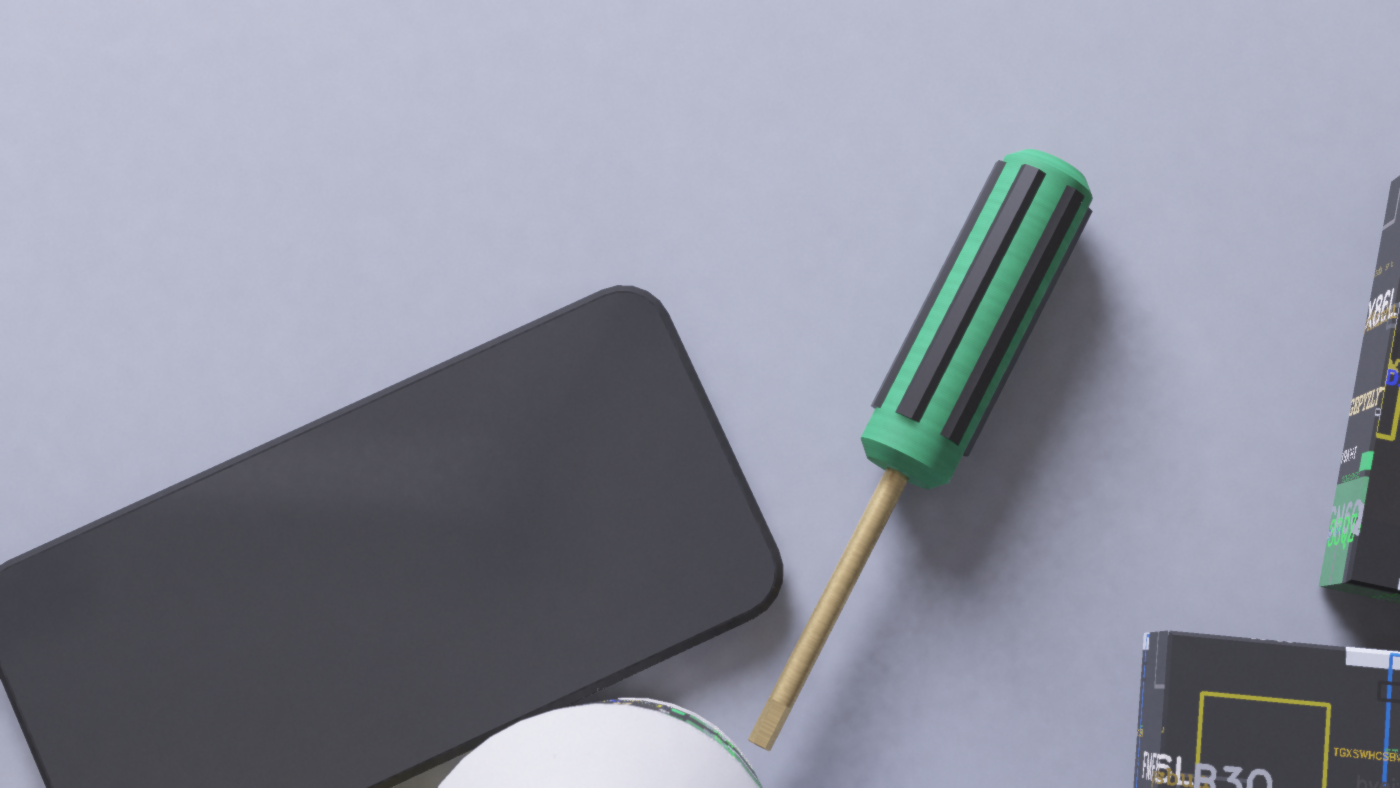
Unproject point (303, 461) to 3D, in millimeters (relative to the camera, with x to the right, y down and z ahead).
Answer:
(-84, 14, 483)

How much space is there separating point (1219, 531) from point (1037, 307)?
0.206ft

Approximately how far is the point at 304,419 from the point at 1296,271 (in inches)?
8.57

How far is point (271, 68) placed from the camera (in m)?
0.50

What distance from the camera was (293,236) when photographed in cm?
49.8

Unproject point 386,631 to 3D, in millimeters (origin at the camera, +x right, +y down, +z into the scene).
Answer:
(-66, 50, 479)

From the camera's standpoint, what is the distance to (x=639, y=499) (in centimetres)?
48.2

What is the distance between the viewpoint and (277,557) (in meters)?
0.48

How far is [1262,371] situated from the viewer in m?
0.49

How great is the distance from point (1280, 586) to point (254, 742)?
0.22 meters

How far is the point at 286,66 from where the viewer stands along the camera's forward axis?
50.2cm

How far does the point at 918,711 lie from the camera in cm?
48.4

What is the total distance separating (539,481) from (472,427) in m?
0.02

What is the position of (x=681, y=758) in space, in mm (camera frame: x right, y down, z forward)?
(-3, 54, 335)

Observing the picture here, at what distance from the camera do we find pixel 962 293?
473 millimetres

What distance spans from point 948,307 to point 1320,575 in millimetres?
99

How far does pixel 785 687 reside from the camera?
1.545 feet

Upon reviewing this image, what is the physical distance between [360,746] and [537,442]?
73 mm
